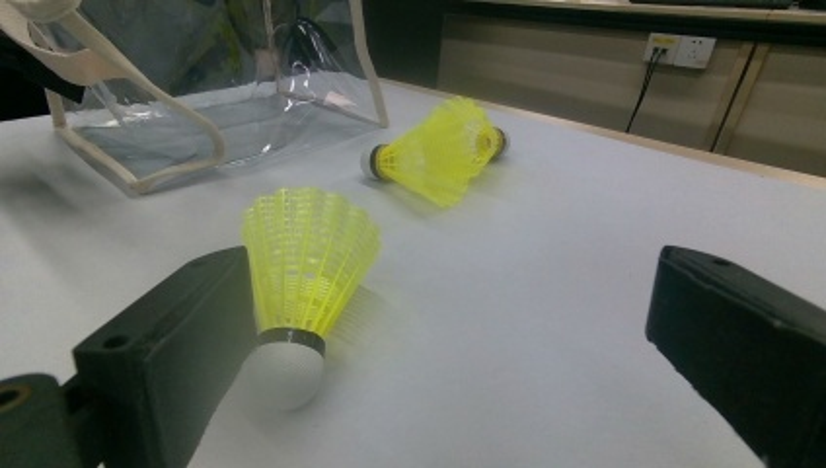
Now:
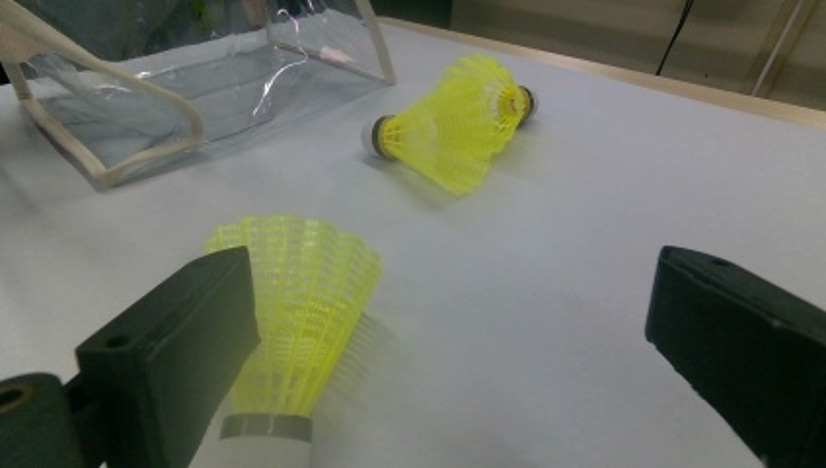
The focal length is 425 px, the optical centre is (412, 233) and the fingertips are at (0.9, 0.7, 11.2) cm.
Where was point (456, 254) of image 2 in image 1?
[441, 249]
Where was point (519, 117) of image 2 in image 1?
[493, 152]
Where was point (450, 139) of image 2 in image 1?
[436, 164]
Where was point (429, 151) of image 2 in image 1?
[418, 173]
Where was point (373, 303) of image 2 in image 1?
[370, 278]
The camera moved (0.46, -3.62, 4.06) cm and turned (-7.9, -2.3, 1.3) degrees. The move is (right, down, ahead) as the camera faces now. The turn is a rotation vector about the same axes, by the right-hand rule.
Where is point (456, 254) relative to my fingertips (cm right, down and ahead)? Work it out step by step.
Same point in image 1: (441, 249)
Lens distortion: small
With the camera's turn undone = (441, 249) rotated by (7.9, 2.3, -1.3) degrees = (458, 189)
Parallax in y = 189 - 254 = -65 px
Pixels from centre = 189 - 233 = -44 px
Depth = (focal length * move down - pixels from centre * move ahead) / parallax = (425 * (-3.62) - (-44) * 4.06) / (-65) = (-1538.5 - (-178.64)) / (-65) = -1359.86 / (-65) = 20.9 cm
Right of the camera = (x - centre x) * depth / focal length = (456 - 412) * 20.9 / 425 = 2.2 cm
Down from the camera = (y - centre y) * depth / focal length = (254 - 233) * 20.9 / 425 = 1.0 cm
Offset = (right, down, depth) - fingertips = (2.2, 1.0, 20.9) - (0.9, 0.7, 11.2) = (1.3, 0.3, 9.7) cm
Between the fingers? no
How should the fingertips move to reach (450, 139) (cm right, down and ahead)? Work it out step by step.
Same point in image 1: (436, 164)
Lens distortion: small
With the camera's turn undone = (436, 164) rotated by (7.9, 2.3, -1.3) degrees = (452, 101)
Parallax in y = 101 - 139 = -38 px
Pixels from centre = 101 - 233 = -132 px
Depth = (focal length * move down - pixels from centre * move ahead) / parallax = (425 * (-3.62) - (-132) * 4.06) / (-38) = (-1538.5 - (-535.92)) / (-38) = -1002.58 / (-38) = 26.4 cm
Right of the camera = (x - centre x) * depth / focal length = (450 - 412) * 26.4 / 425 = 2.4 cm
Down from the camera = (y - centre y) * depth / focal length = (139 - 233) * 26.4 / 425 = -5.8 cm
Offset = (right, down, depth) - fingertips = (2.4, -5.8, 26.4) - (0.9, 0.7, 11.2) = (1.5, -6.5, 15.2) cm
Between the fingers? no
